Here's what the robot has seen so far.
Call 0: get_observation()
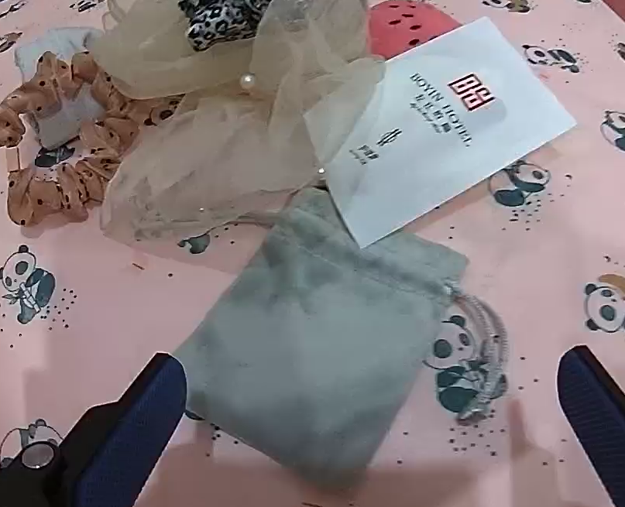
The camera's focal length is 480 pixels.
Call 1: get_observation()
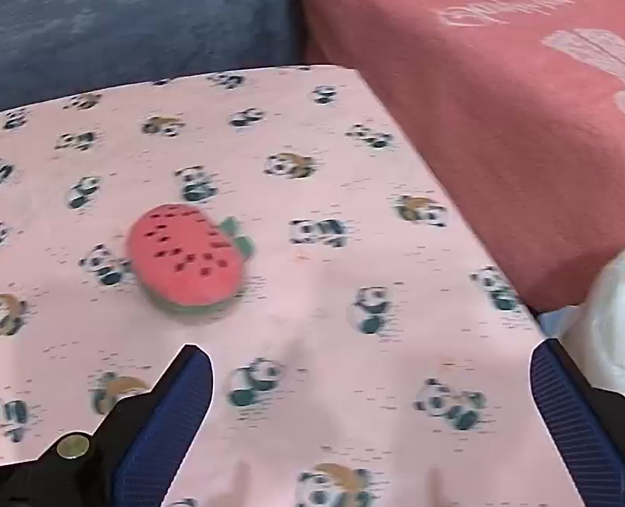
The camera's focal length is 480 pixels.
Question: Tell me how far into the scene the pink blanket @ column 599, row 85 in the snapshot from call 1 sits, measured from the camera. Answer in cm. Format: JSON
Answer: {"estimate_cm": 39.0}

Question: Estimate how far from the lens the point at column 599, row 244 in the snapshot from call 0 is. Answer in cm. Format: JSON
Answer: {"estimate_cm": 17.5}

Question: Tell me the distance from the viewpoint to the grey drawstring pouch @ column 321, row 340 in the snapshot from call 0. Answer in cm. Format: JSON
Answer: {"estimate_cm": 16.0}

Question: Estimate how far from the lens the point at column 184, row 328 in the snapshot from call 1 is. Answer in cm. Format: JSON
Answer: {"estimate_cm": 26.3}

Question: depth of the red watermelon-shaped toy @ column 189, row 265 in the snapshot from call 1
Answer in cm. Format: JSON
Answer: {"estimate_cm": 25.2}

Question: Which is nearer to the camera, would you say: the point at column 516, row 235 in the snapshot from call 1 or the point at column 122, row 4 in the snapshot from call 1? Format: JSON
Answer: {"estimate": "point at column 516, row 235 in the snapshot from call 1"}

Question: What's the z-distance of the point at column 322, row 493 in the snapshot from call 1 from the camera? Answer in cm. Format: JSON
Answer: {"estimate_cm": 20.9}

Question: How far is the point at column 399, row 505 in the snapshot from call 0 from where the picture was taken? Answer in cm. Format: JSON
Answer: {"estimate_cm": 13.3}

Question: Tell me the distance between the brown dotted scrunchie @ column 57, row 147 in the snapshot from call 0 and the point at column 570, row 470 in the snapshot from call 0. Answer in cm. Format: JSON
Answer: {"estimate_cm": 27.0}

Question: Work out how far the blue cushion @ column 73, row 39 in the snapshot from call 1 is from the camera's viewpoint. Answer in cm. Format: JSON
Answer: {"estimate_cm": 52.1}

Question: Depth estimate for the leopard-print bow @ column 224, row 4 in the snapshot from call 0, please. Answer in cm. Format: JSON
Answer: {"estimate_cm": 15.3}

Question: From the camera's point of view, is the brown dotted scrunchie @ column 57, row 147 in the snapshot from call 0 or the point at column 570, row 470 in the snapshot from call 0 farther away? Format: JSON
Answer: {"estimate": "brown dotted scrunchie @ column 57, row 147 in the snapshot from call 0"}

